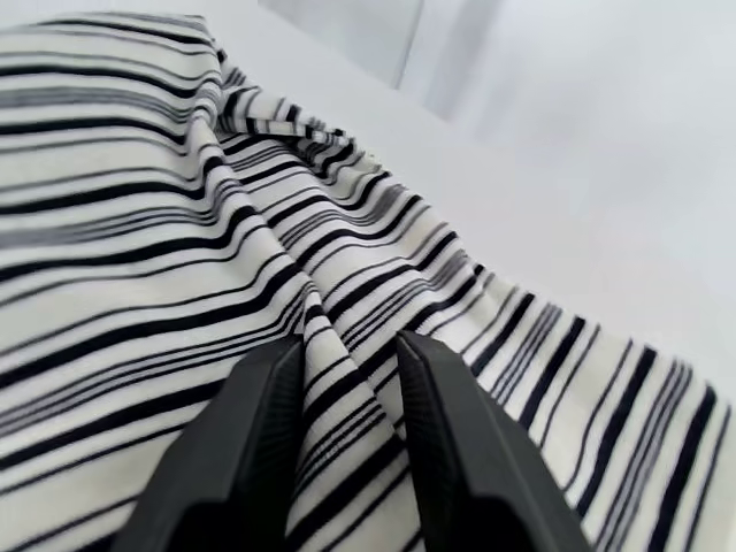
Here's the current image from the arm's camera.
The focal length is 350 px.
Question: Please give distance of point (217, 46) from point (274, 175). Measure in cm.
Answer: approx. 6.5 centimeters

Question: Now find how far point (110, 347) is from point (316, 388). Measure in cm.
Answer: approx. 5.0 centimeters

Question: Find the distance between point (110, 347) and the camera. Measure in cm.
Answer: approx. 8.4 centimeters

